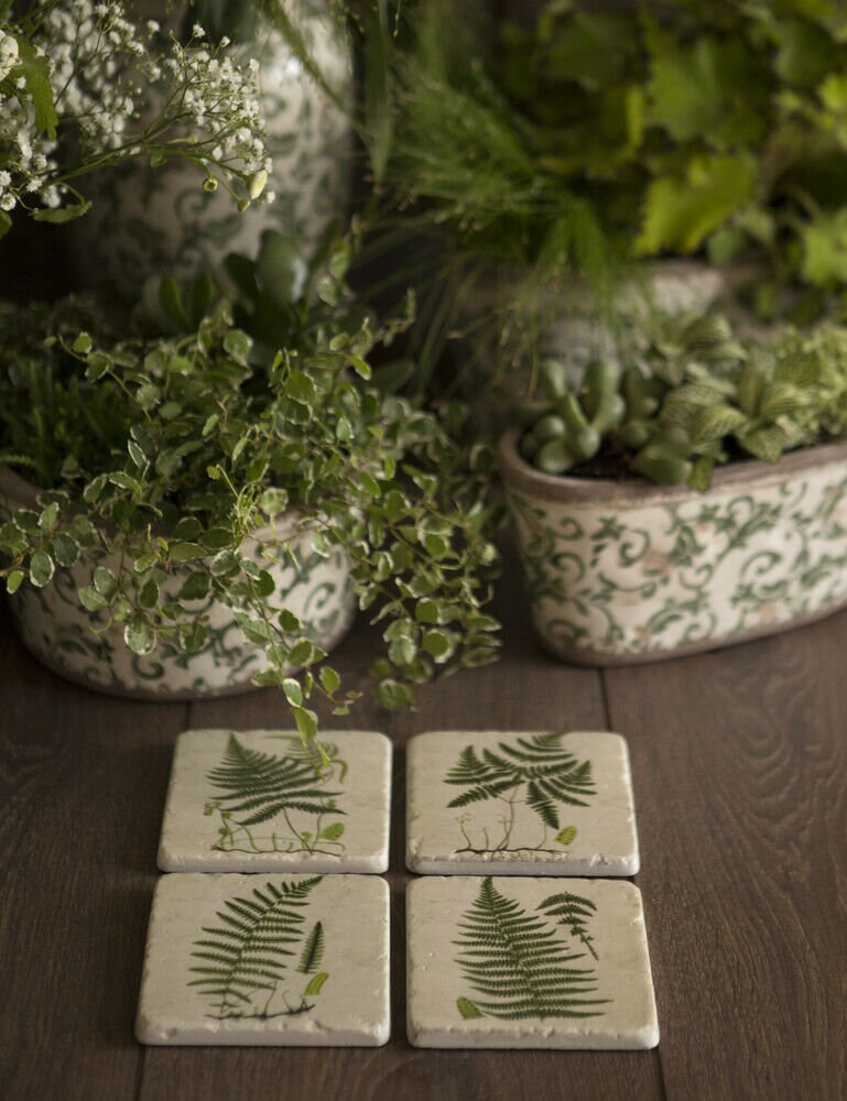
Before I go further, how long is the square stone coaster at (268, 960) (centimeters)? 10.7
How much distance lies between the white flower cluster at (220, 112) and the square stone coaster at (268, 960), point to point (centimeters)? 37.5
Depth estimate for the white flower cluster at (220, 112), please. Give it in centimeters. 88.8
